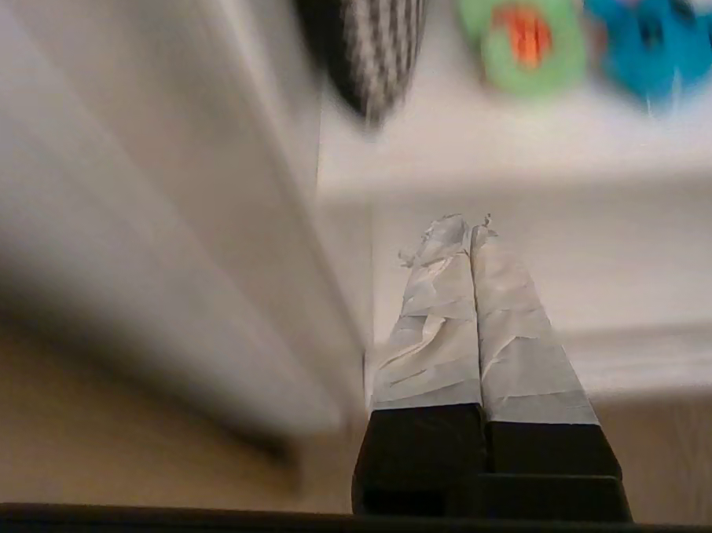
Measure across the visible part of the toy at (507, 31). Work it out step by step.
Actual size: about 11.3 cm
Endpoints: (464, 31), (580, 31)
Size in pixels = 580 - 464 = 116 px
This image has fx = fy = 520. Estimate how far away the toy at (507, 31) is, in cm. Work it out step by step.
Distance = focal length * actual size / size in pixels = 520 * 11.3 / 116 = 50.7 cm
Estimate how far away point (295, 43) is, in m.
0.436
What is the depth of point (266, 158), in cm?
41.5
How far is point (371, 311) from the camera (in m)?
0.861
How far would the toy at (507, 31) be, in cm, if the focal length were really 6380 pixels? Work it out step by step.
Distance = focal length * actual size / size in pixels = 6380 * 11.3 / 116 = 621.5 cm
